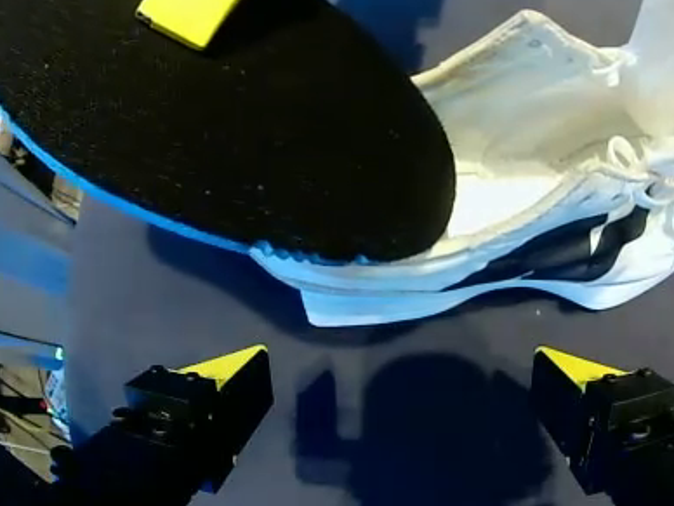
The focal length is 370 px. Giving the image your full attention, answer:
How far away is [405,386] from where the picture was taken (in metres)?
0.181

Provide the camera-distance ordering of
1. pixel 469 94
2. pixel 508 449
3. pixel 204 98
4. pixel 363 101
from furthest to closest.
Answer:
pixel 508 449, pixel 469 94, pixel 363 101, pixel 204 98

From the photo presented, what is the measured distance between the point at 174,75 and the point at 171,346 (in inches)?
7.69

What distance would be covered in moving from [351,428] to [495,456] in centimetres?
7.8

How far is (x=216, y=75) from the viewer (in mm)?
75

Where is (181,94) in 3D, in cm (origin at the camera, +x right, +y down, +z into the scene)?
(-3.6, -3.3, 7.1)

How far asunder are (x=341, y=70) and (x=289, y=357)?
0.508 feet

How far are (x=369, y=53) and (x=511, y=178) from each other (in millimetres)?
106

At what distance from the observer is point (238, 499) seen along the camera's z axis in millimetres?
183

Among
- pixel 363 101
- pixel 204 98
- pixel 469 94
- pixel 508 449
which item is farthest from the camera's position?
pixel 508 449

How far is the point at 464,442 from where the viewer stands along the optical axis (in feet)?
0.540

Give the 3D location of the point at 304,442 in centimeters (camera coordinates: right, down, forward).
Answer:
(-2.2, 10.5, 18.5)

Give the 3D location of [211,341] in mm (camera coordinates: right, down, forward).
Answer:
(-80, 55, 215)

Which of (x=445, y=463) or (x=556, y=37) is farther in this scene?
(x=445, y=463)

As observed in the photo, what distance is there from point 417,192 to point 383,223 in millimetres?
18

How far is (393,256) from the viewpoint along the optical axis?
95 mm

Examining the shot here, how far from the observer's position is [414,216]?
10.1 centimetres

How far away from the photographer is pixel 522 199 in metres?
0.167

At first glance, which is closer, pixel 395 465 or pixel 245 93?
pixel 245 93

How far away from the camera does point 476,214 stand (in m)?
0.173

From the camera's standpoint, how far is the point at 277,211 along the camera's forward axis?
0.079 m

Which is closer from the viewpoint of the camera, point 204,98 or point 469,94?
point 204,98

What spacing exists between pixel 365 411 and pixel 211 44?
0.177 m
